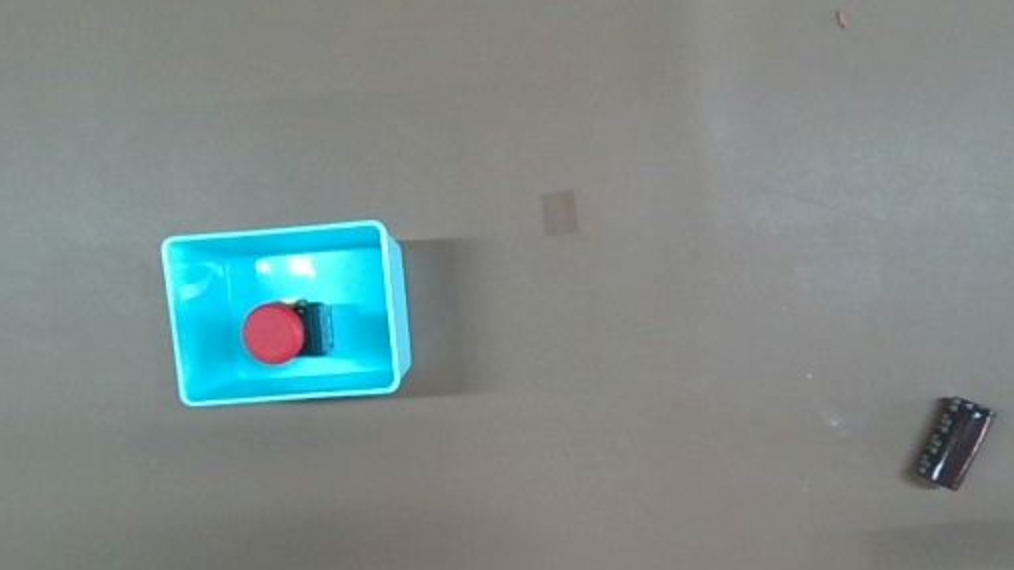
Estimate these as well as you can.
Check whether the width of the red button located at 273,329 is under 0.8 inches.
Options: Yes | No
No

